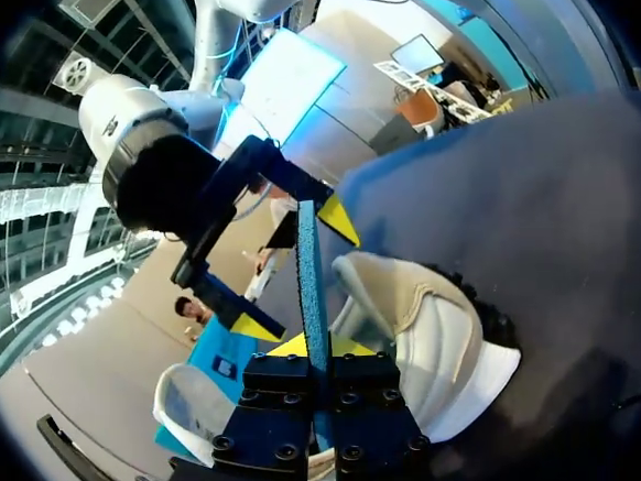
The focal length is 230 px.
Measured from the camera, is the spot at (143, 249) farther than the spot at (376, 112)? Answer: yes
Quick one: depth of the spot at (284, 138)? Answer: 1.78 m
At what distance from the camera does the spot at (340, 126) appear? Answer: 1.88 m
